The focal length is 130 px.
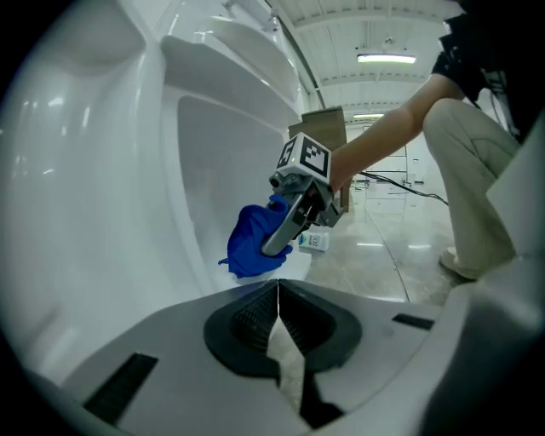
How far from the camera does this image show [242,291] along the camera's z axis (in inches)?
3.22

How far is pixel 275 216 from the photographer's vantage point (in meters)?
0.16

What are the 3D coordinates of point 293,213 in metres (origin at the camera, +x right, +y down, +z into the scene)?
(0.025, -0.005, 0.167)

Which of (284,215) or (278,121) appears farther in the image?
(278,121)

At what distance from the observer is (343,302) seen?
0.06 meters

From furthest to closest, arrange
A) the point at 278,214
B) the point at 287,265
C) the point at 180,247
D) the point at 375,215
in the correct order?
the point at 375,215 → the point at 287,265 → the point at 278,214 → the point at 180,247

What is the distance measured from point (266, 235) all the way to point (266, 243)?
1.1cm

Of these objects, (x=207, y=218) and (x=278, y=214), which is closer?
(x=278, y=214)

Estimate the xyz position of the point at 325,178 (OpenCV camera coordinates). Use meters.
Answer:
(0.075, -0.057, 0.177)

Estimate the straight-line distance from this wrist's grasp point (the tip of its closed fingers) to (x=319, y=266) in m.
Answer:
0.30

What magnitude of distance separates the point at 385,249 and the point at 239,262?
0.50 m

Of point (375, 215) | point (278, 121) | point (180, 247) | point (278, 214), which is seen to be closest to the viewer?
point (180, 247)

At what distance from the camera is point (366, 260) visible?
349 millimetres

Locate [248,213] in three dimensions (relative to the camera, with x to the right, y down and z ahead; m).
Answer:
(-0.032, -0.005, 0.154)

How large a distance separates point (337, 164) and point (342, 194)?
2.399 ft

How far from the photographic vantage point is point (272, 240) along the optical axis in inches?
6.31

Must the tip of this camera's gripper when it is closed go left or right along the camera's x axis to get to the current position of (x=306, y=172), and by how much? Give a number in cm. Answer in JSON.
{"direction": "right", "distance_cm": 3.6}

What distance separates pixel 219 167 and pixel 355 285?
44.9 cm

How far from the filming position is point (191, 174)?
251 millimetres

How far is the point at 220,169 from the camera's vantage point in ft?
0.96

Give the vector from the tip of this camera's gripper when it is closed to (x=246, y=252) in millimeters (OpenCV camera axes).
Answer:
(-44, -7, 52)

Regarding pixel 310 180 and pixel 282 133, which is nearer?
pixel 310 180

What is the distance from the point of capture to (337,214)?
22.9cm

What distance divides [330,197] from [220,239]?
11.27 inches

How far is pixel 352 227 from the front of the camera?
0.60 metres

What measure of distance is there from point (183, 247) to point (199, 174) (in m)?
0.23

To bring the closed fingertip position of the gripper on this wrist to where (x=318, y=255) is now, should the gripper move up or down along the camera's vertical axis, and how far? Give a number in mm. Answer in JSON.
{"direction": "down", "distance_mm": 78}
